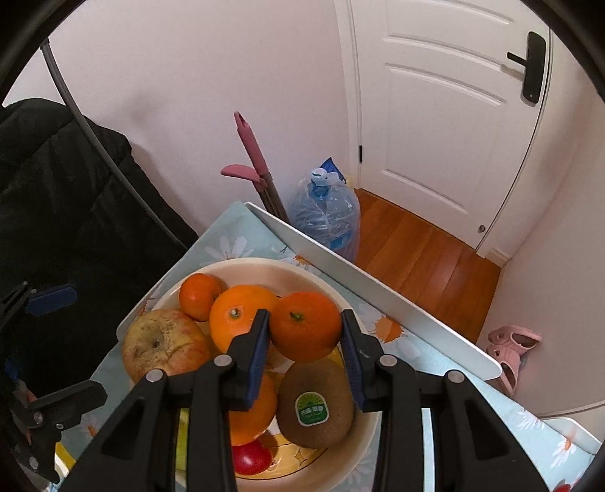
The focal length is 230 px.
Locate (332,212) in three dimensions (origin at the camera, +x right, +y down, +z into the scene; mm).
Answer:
(94, -146, 735)

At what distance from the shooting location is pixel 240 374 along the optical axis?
0.074 meters

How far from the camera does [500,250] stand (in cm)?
84.3

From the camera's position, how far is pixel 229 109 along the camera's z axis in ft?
1.823

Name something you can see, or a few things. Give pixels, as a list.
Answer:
- fruit bowl [341, 469]

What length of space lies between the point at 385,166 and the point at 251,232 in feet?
3.513

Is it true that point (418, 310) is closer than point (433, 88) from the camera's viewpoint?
Yes

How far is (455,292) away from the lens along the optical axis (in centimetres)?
89.5

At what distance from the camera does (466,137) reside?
63.9 centimetres

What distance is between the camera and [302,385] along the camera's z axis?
0.123 m

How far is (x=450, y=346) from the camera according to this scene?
0.135m

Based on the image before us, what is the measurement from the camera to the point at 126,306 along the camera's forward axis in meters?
0.347

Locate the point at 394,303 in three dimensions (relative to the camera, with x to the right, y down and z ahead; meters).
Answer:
(0.065, 0.032, 0.153)

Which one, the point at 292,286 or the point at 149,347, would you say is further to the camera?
the point at 292,286

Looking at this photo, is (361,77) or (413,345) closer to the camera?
(413,345)

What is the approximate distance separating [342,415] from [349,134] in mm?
1194

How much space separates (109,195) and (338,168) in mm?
1071

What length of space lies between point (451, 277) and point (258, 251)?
1041mm
